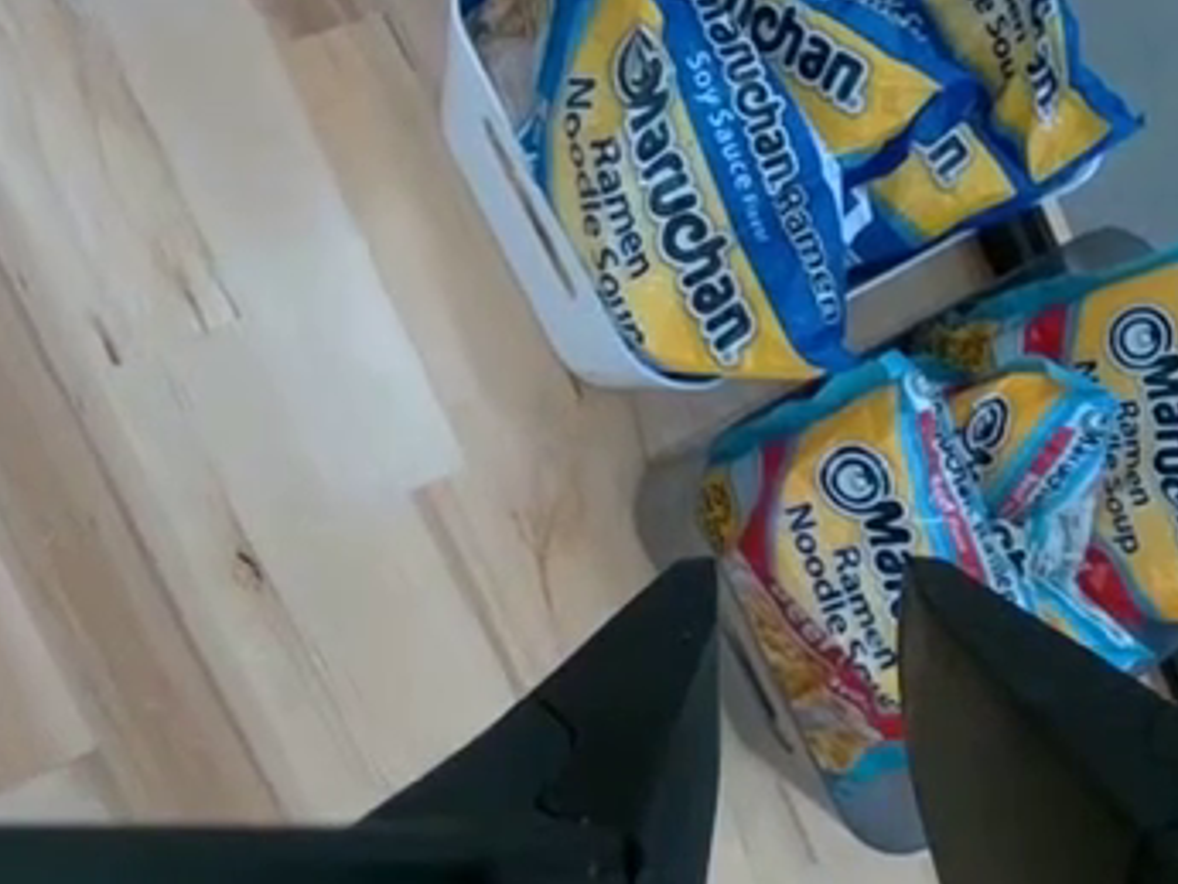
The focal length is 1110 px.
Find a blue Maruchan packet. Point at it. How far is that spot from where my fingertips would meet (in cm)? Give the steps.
Where the fingertips would meet: at (807, 607), depth ≈ 10.9 cm
Blue Maruchan packet: at (684, 172), depth ≈ 27.3 cm
Ahead = object depth - fingertip depth = 27.3 - 10.9 = 16.4 cm
Right of the fingertips ≈ -1.4 cm
Down from the fingertips ≈ -8.0 cm
Straight-line distance = √(ahead² + right² + down²) = √(16.4² + (-1.4)² + (-8.0)²) = 18.3 cm
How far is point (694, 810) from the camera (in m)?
0.082
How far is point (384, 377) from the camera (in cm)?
35.7
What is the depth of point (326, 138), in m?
0.357
